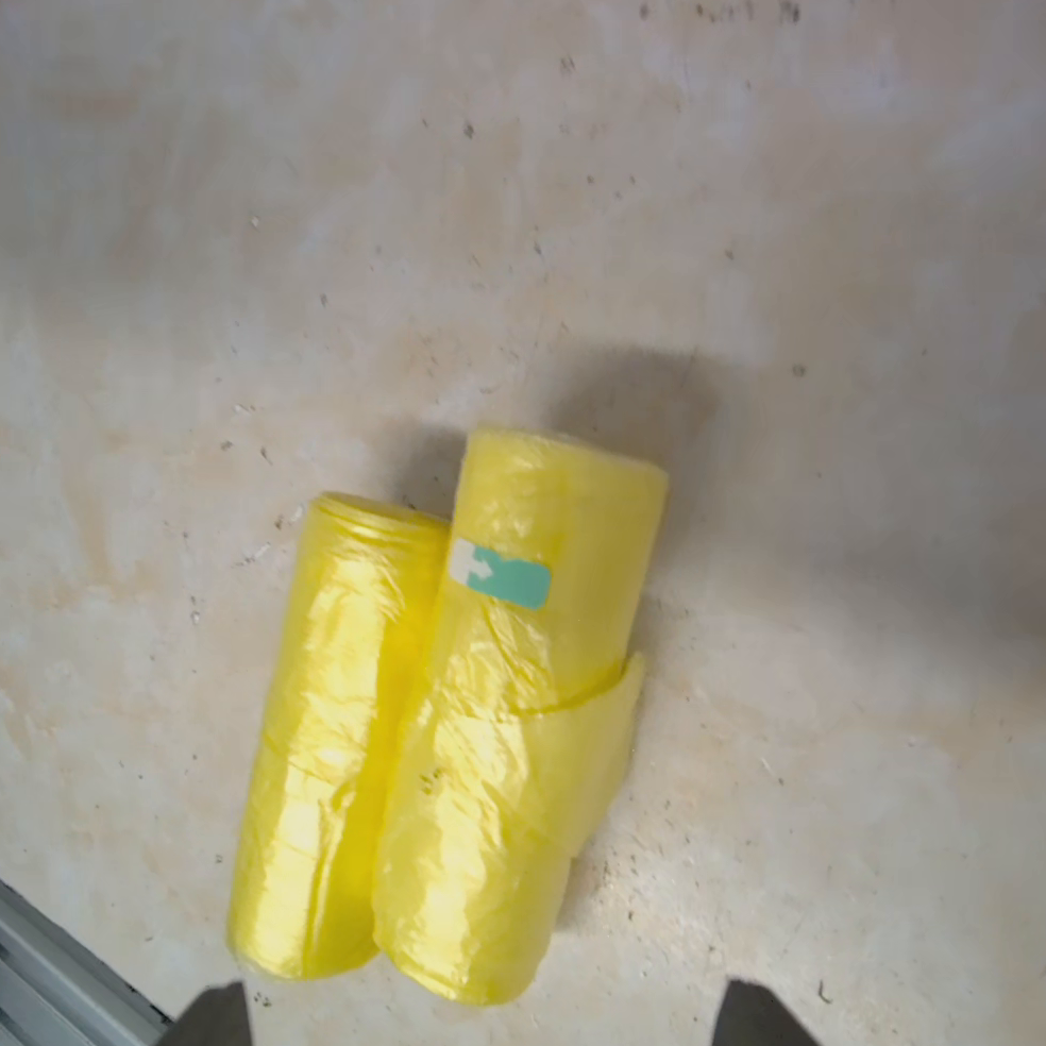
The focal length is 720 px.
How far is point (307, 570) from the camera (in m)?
0.202
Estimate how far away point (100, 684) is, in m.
0.314
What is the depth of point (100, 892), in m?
0.319
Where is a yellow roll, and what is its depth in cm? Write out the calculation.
Pixel: (371, 549)
Edge pixels: (292, 977), (377, 504)
Apparent size = √((377 − 292)² + (977 − 504)²) = 481 px
True size ≈ 13.1 cm
Depth = focal length × true size ÷ apparent size = 720 × 13.1 ÷ 481 = 19.6 cm
